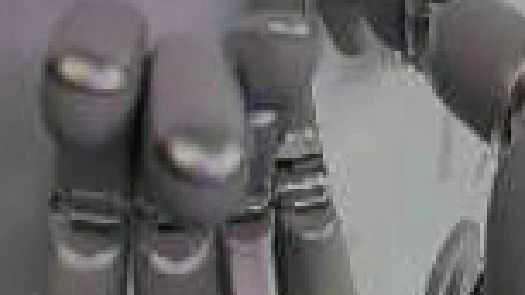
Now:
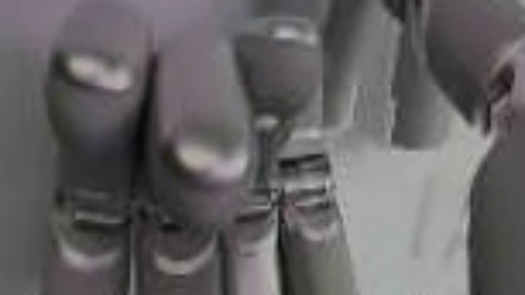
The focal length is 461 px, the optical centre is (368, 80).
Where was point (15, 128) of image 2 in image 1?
[4, 126]
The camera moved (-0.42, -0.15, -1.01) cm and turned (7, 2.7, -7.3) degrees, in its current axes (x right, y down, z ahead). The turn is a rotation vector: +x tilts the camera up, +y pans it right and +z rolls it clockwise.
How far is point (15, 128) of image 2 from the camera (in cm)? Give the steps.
In image 1: (4, 126)
Lens distortion: too large to triangulate
Depth ~ 9.1 cm
